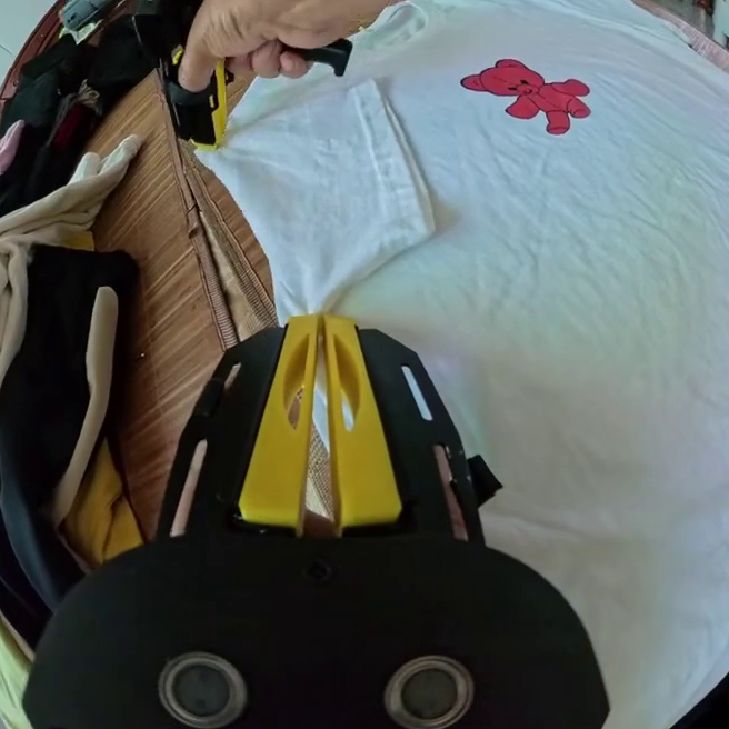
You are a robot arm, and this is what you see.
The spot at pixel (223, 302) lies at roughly 0.24 m from the camera.
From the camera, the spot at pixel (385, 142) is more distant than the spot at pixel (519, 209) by 0.04 m.
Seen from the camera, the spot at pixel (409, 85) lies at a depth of 0.24 m.
